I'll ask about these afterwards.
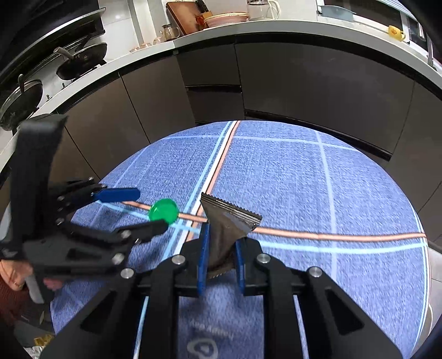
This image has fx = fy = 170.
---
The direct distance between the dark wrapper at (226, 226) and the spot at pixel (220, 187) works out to 4.0 inches.
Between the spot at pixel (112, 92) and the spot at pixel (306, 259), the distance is 31.4 inches.
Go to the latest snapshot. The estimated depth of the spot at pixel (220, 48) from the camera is 21.3 inches.
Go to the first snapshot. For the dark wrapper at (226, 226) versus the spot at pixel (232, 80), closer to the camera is the dark wrapper at (226, 226).
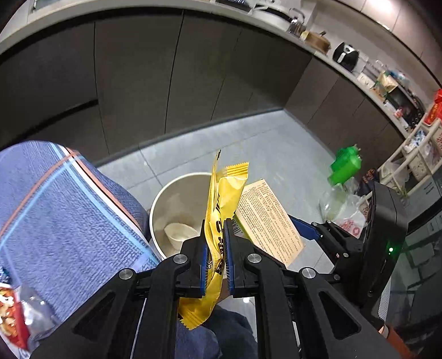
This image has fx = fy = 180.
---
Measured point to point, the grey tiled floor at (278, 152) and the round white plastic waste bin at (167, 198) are 44.0 inches apart.
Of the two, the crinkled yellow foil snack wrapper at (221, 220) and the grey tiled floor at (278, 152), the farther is the grey tiled floor.
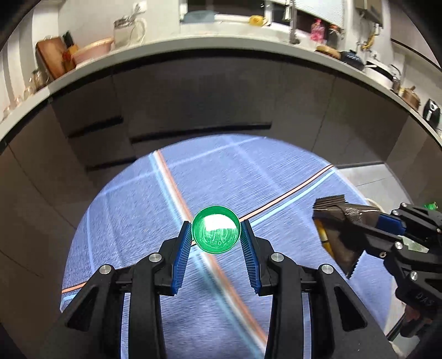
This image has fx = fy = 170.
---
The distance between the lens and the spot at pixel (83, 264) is 6.8 inches.
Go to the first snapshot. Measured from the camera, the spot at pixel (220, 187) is 8.3 inches away.
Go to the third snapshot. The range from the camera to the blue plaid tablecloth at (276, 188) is 10.8 inches.
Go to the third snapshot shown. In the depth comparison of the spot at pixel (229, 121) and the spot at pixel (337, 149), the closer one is the spot at pixel (229, 121).
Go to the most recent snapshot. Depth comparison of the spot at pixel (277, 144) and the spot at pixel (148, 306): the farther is the spot at pixel (277, 144).
